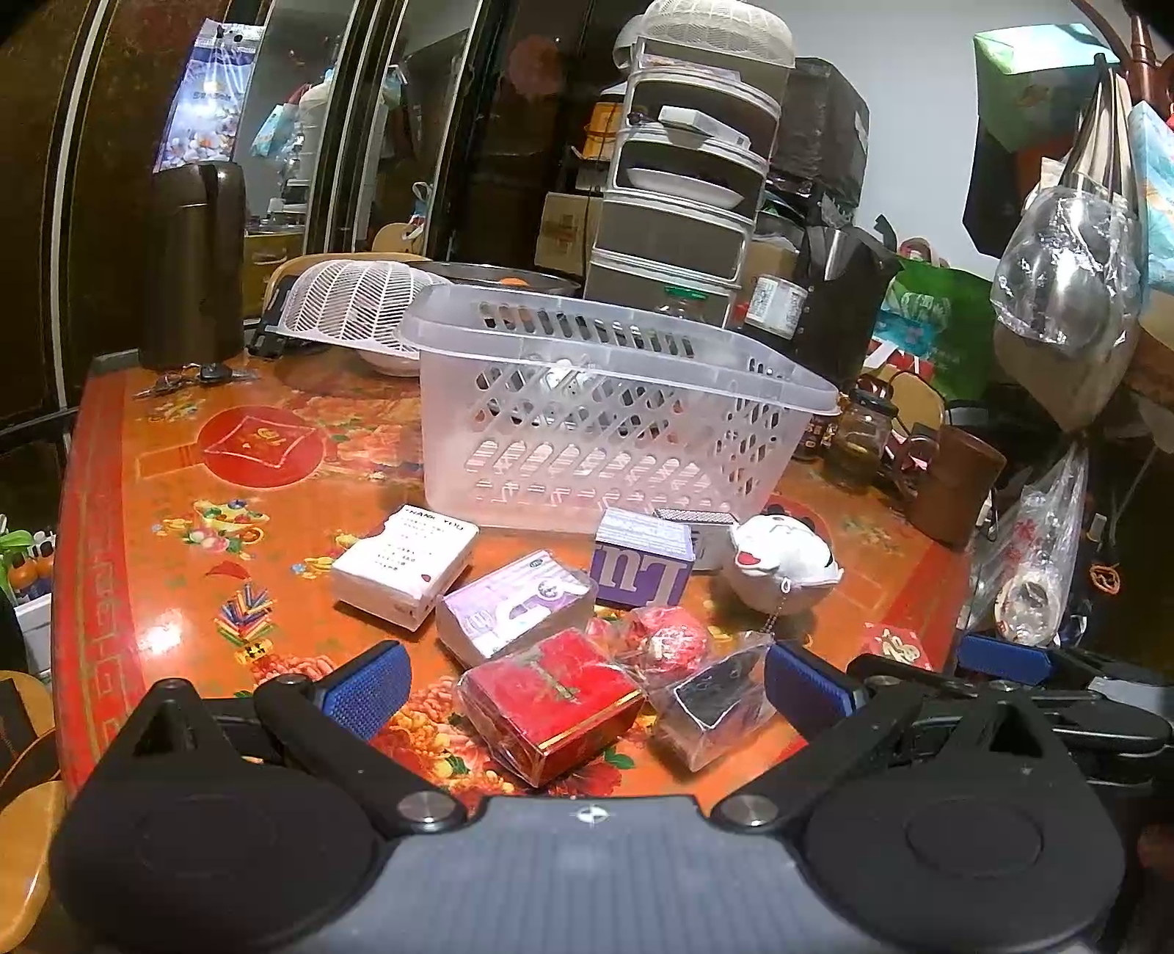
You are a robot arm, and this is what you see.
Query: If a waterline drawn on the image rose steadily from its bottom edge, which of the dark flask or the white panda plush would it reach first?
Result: the white panda plush
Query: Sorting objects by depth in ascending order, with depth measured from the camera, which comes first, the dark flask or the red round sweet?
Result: the red round sweet
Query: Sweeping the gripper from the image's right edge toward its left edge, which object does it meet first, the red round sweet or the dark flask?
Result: the red round sweet
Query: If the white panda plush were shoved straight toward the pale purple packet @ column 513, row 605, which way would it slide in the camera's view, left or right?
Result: left
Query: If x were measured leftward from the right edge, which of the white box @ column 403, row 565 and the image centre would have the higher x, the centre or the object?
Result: the object
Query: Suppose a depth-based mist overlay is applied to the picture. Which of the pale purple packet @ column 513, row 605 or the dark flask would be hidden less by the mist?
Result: the pale purple packet
